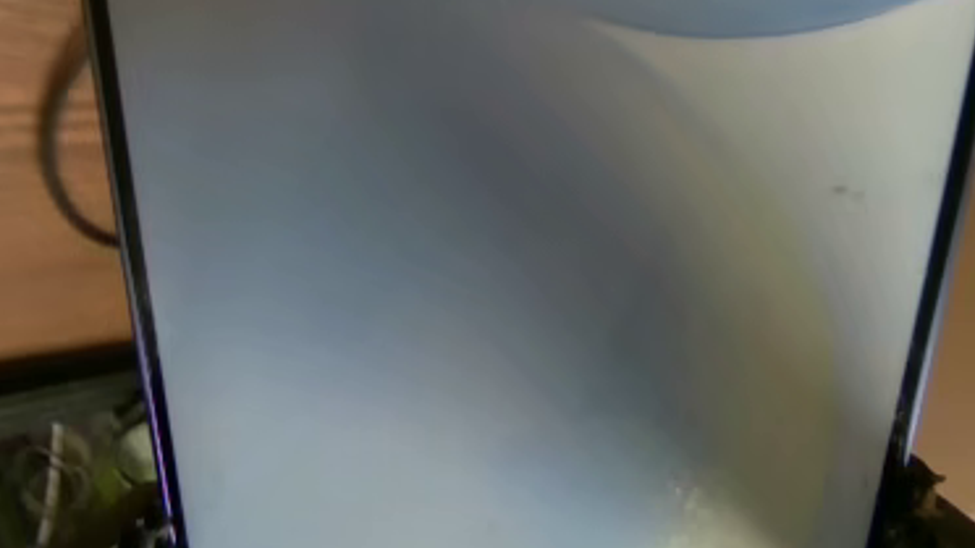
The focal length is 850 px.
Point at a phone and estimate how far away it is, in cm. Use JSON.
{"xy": [543, 14], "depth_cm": 7.1}
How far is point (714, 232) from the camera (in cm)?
7.8
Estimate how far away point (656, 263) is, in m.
0.078
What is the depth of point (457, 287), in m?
0.078
